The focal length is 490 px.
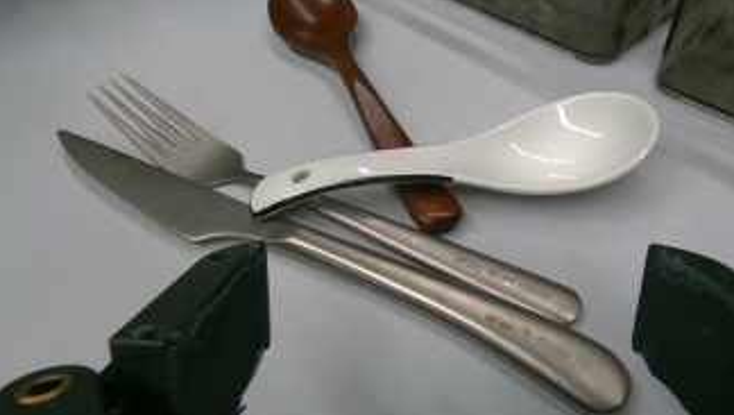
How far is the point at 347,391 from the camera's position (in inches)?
5.03

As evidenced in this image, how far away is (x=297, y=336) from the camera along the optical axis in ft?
0.462

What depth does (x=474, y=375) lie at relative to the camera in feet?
0.408

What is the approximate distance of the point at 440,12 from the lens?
0.252 meters

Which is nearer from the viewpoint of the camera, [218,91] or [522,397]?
[522,397]

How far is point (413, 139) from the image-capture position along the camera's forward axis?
0.626 feet

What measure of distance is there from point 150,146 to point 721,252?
21.2 centimetres

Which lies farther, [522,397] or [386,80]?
[386,80]

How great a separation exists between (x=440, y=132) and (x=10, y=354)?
159 mm

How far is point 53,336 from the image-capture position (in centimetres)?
15.6

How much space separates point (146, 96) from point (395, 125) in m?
0.127

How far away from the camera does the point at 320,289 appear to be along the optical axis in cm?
15.1

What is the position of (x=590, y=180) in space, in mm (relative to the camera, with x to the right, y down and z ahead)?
(68, -8, 146)

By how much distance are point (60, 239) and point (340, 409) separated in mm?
126

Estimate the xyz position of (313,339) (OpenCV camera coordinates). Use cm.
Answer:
(-1.5, 3.7, 14.0)

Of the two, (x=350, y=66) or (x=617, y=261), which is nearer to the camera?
(x=617, y=261)

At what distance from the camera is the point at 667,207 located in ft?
0.497
